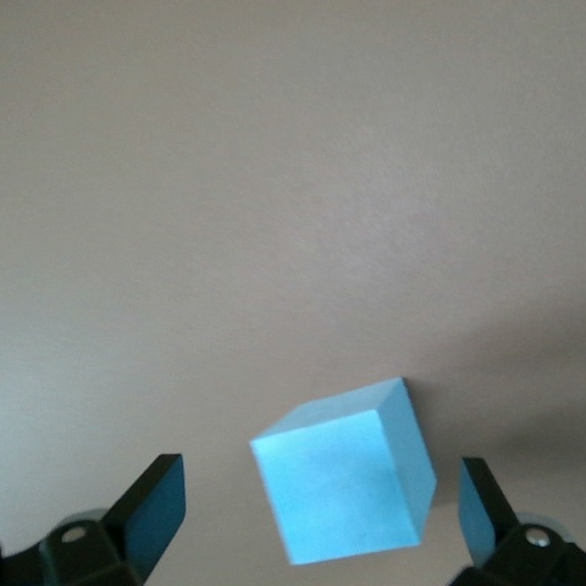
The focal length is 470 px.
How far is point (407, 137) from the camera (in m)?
0.243
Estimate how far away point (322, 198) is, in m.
0.258
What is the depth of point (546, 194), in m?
0.226
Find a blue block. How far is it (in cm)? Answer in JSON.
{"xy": [347, 473], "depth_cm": 19.5}
